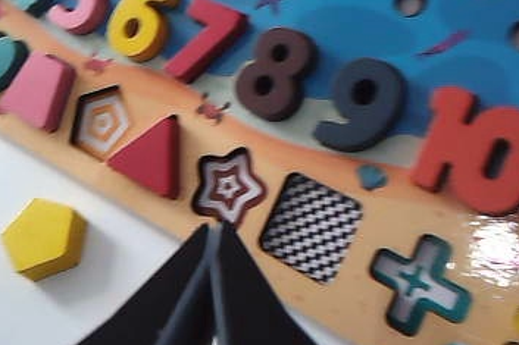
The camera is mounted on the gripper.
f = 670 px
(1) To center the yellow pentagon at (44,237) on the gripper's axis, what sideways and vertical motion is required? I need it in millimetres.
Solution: The sideways and vertical offset from the gripper's axis to the yellow pentagon at (44,237) is 81 mm left and 84 mm down.
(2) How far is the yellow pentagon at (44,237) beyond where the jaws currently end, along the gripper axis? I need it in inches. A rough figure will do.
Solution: 5 in in the pointing direction.
